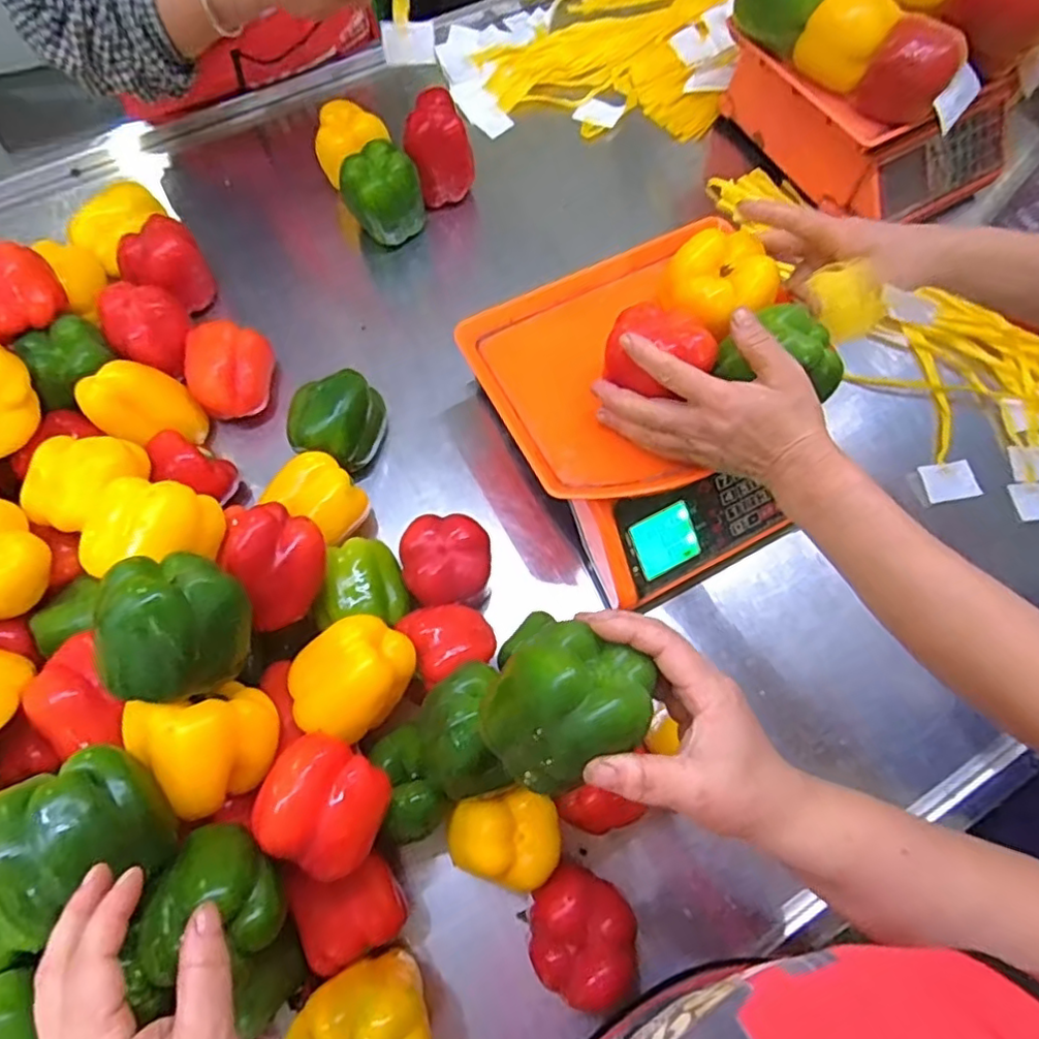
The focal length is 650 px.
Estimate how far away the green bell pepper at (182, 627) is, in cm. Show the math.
Edges: (93, 627), (252, 627)
True span ≈ 10.7 cm
Apparent span = 252 - 93 = 159 px
Distance = focal length · true span / apparent span = 650 · 10.7 / 159 = 43.7 cm
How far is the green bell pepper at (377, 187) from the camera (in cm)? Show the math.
Edges: (360, 149), (415, 237)
True span ≈ 11.4 cm
Apparent span = √((415 - 360)² + (237 - 149)²) = 104 px
Distance = focal length · true span / apparent span = 650 · 11.4 / 104 = 71.2 cm
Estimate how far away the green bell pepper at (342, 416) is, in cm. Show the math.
Edges: (350, 368), (350, 474)
True span ≈ 10.2 cm
Apparent span = 474 - 368 = 106 px
Distance = focal length · true span / apparent span = 650 · 10.2 / 106 = 62.5 cm
